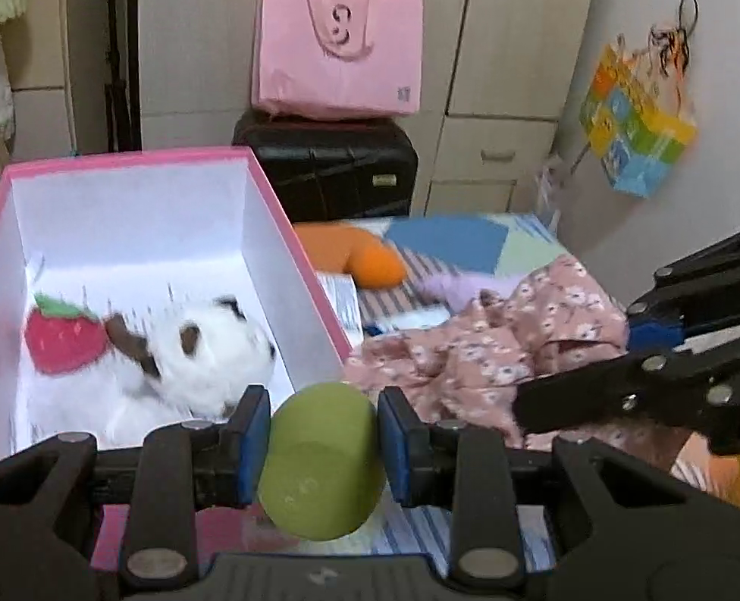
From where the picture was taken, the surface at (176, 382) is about 32.4 centimeters away.
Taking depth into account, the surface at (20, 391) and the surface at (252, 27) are 89.9 centimeters apart.
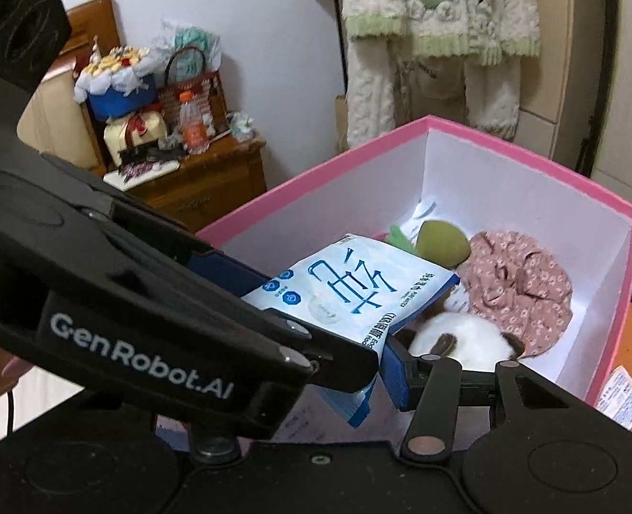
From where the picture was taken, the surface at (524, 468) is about 4.4 centimeters away.
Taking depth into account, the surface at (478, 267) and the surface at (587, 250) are 10.0 centimeters apart.
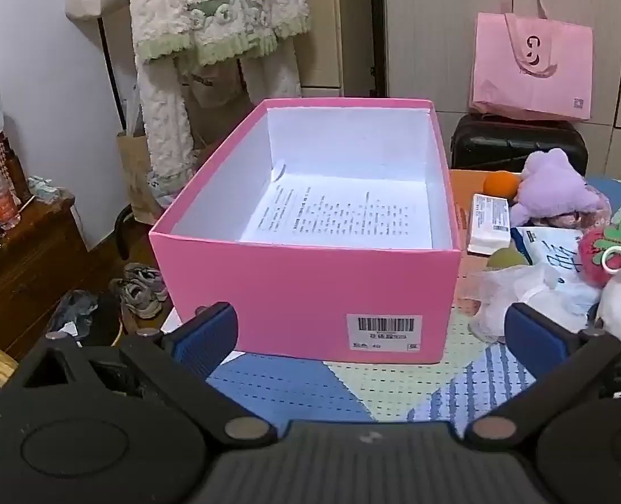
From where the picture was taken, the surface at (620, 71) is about 85.9 centimeters away.
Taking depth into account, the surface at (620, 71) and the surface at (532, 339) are 120.6 centimeters apart.
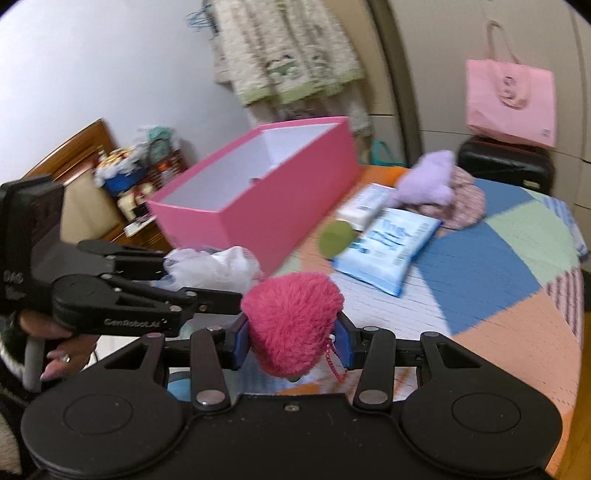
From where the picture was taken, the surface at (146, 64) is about 103.0 centimeters away.
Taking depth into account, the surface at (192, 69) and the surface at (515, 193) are 155.7 centimeters apart.
